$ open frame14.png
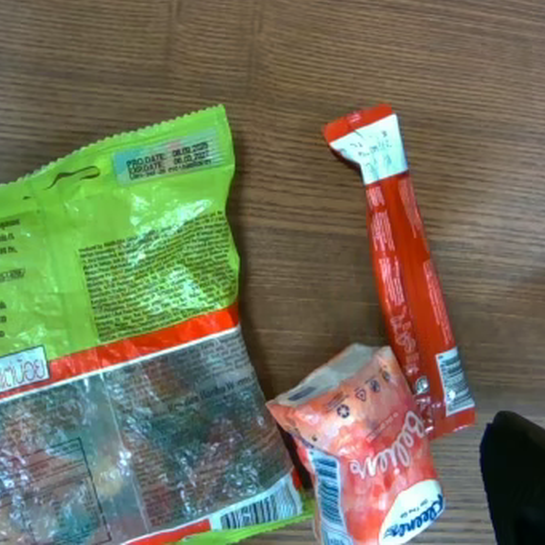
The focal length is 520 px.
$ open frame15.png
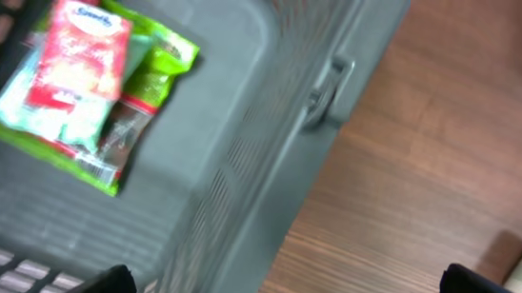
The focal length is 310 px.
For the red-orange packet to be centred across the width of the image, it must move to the right.
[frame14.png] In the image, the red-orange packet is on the right.
